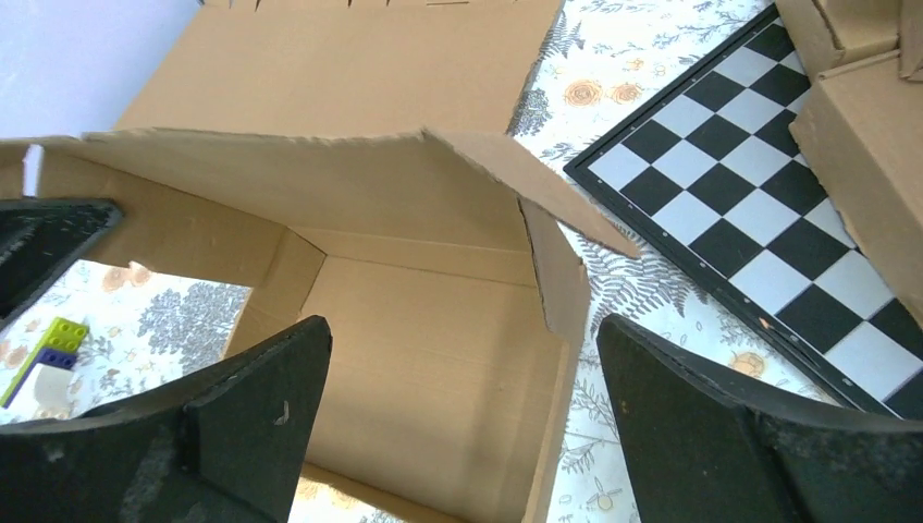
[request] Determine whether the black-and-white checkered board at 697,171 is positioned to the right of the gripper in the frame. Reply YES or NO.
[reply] YES
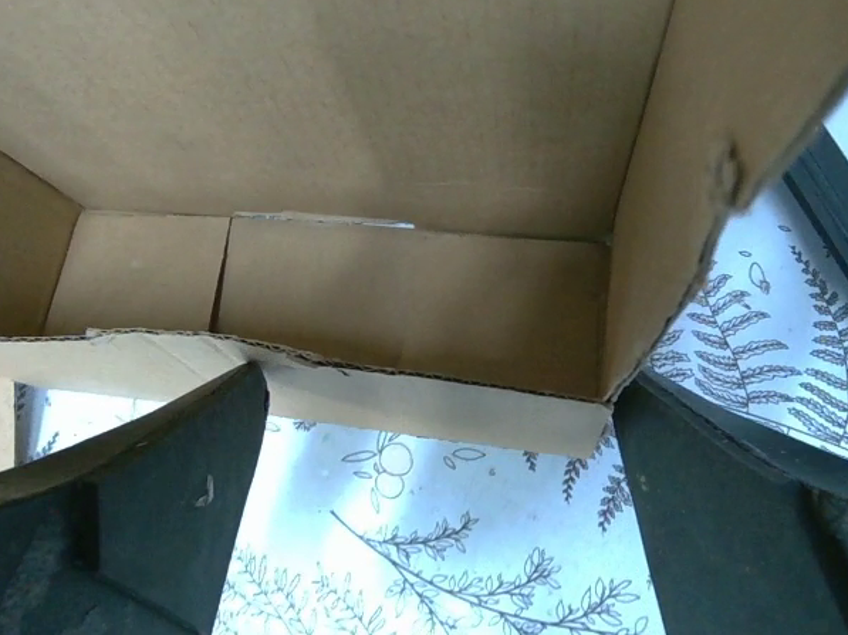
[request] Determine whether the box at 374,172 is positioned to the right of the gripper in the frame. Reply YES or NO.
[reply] NO
